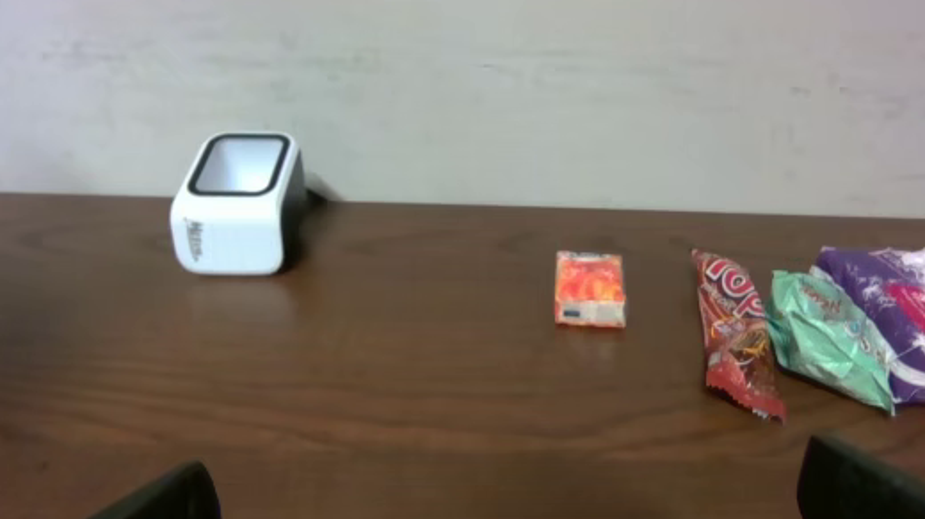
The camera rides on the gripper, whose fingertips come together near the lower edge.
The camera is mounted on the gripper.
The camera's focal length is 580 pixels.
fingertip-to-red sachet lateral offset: right by 6.2 inches
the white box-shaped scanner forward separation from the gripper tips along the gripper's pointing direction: 14.6 inches
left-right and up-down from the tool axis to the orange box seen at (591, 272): right by 2.9 inches; down by 3.9 inches
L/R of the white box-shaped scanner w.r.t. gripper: left
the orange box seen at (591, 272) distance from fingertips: 14.1 inches
